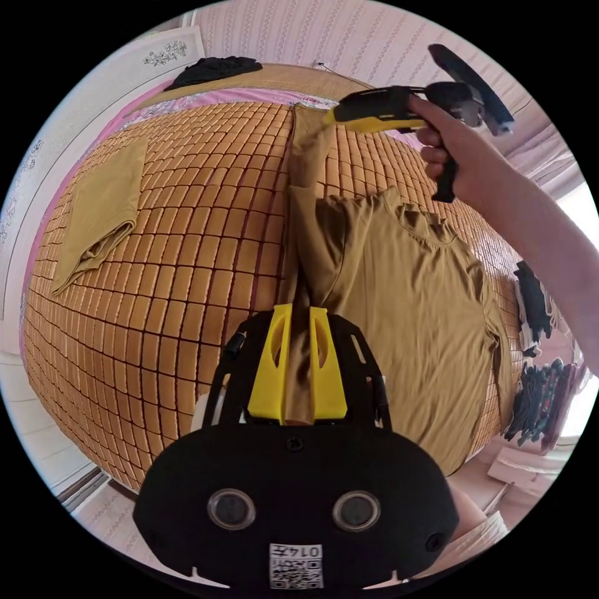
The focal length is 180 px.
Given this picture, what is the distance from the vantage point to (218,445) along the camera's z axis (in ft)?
0.14

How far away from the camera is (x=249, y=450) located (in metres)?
0.04

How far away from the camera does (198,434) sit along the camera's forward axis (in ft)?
0.15
